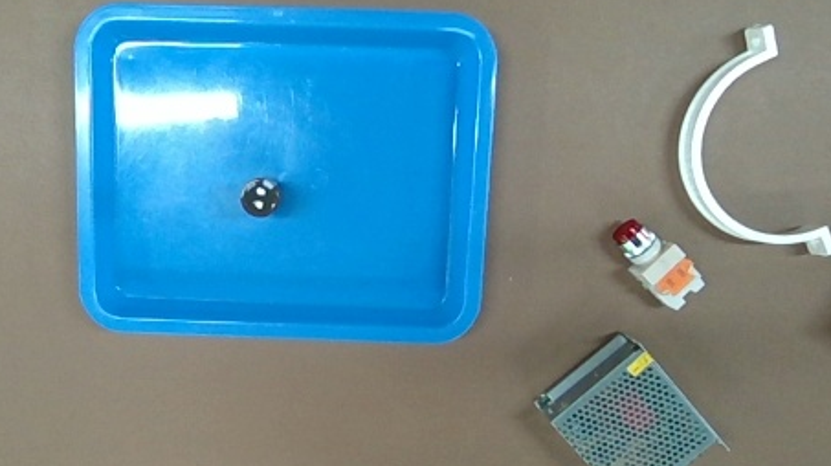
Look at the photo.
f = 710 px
**Smaller in real life: the perforated metal box @ (x=617, y=408) or the blue tray @ (x=283, y=164)?
a: the perforated metal box
b: the blue tray**
a: the perforated metal box

**The perforated metal box @ (x=617, y=408) stays where it is. Does the blue tray @ (x=283, y=164) need to be moved left or right to reach it?
a: left
b: right**
b: right

